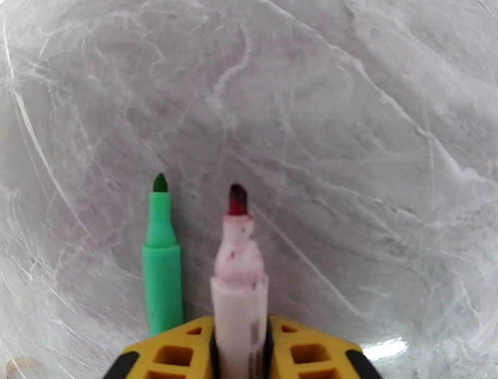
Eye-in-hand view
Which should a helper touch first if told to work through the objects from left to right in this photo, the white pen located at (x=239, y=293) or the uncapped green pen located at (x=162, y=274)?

the uncapped green pen

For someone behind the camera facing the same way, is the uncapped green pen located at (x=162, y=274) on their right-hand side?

no

